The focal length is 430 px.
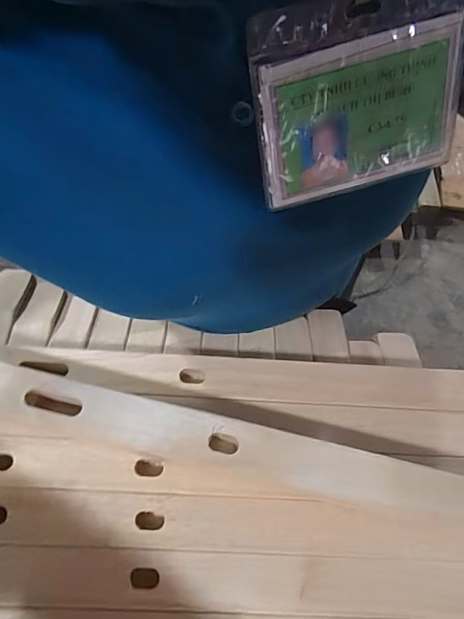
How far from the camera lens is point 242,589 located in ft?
0.94

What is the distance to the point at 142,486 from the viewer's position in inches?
12.14

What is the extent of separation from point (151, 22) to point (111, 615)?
328 millimetres

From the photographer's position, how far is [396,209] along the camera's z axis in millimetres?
254

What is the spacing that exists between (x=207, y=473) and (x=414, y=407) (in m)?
0.17

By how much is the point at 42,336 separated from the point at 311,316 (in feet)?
0.82

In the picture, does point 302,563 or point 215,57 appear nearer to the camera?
point 215,57

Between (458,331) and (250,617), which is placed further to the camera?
(458,331)

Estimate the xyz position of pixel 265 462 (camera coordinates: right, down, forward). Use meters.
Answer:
(0.022, 0.099, 0.280)

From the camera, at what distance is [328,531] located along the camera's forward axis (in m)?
0.30

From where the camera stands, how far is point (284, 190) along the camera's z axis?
0.695 feet

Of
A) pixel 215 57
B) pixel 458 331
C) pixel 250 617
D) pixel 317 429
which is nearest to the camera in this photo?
pixel 215 57

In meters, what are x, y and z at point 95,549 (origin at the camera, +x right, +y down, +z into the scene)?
(-0.091, 0.160, 0.293)

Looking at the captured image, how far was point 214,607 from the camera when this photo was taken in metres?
0.28

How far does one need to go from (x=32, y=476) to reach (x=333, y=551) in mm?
214

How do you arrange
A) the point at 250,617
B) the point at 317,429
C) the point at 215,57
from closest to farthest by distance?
the point at 215,57 < the point at 250,617 < the point at 317,429

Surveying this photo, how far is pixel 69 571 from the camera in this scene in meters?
0.29

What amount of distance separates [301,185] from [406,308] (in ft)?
4.64

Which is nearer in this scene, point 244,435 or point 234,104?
point 234,104

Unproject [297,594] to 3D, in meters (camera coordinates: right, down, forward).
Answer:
(0.043, 0.188, 0.287)

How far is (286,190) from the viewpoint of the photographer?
0.21 meters

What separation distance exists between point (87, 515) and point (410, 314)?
54.92 inches

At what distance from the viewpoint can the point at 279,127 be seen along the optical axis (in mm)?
193
